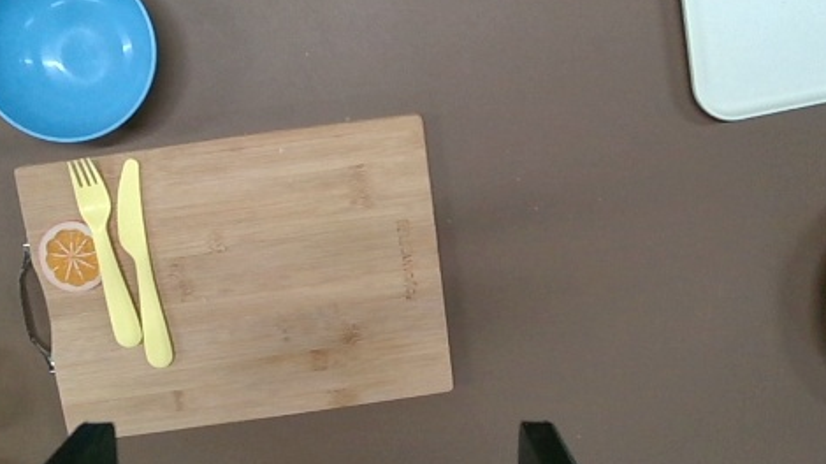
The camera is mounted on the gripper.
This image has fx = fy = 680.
The orange @ (65, 252) is approximately 5 cm in width.
The distance between the camera and the yellow knife comes out to 55 cm.
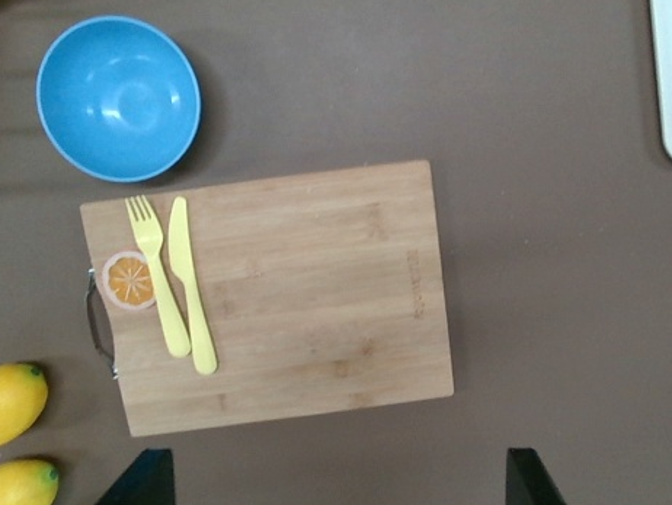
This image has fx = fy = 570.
The distance between the camera and the yellow fork comes out to 52 cm.
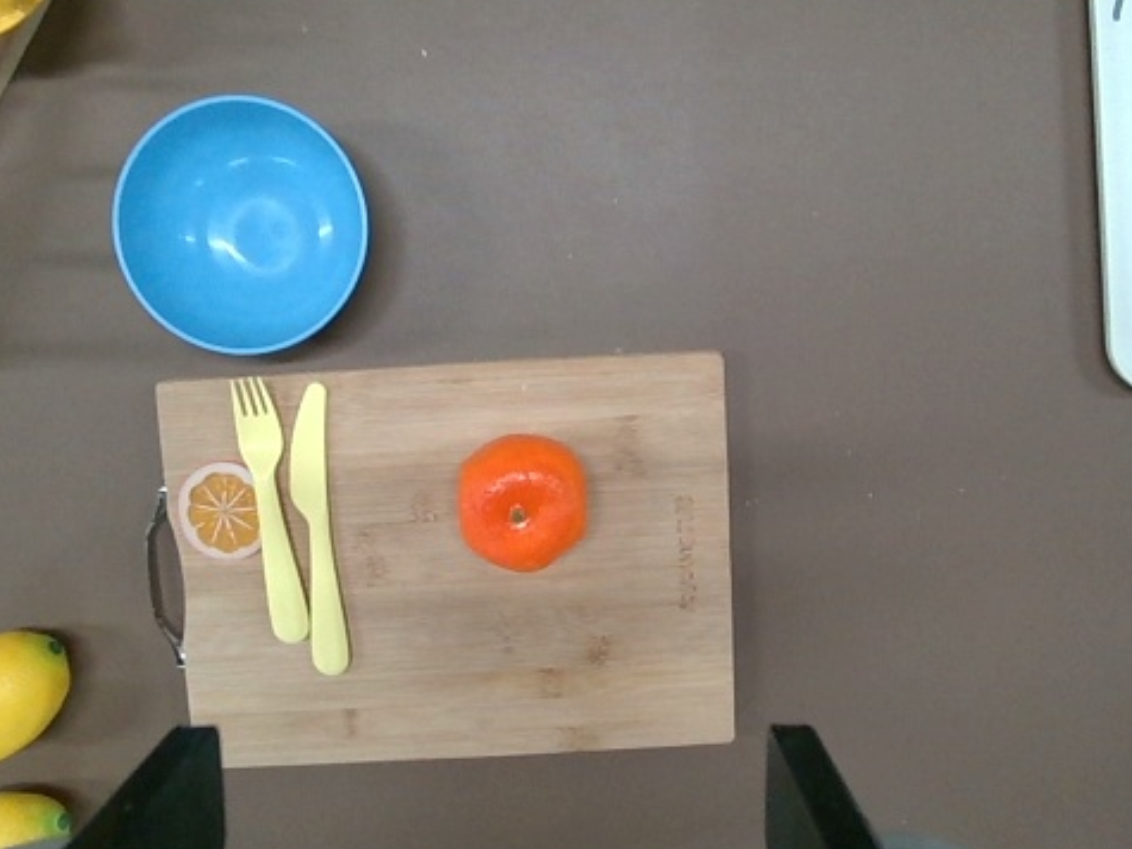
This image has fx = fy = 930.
The distance between the camera and the yellow knife comes out to 54 cm.
